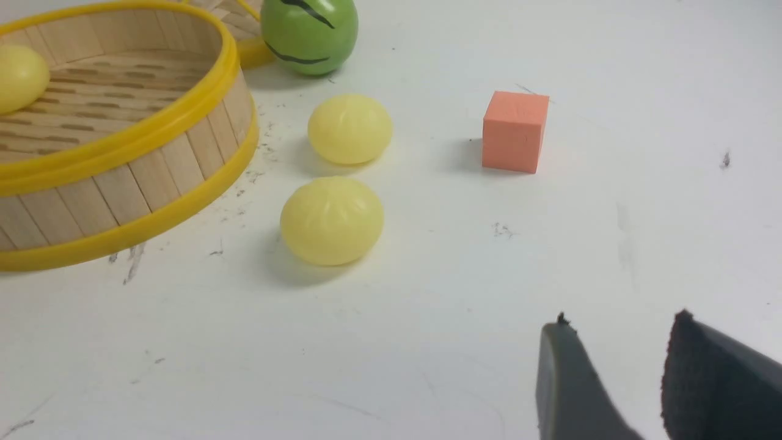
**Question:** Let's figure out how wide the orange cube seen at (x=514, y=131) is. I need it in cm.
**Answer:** 3.6 centimeters

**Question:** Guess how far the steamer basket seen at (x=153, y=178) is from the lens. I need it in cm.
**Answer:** 30.9 centimeters

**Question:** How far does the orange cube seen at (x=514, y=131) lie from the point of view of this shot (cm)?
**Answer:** 33.0 centimeters

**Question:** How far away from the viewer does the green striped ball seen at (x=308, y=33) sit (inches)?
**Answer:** 15.9 inches

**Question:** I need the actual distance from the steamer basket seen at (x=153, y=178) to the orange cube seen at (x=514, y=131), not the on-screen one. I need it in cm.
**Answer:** 20.8 centimeters

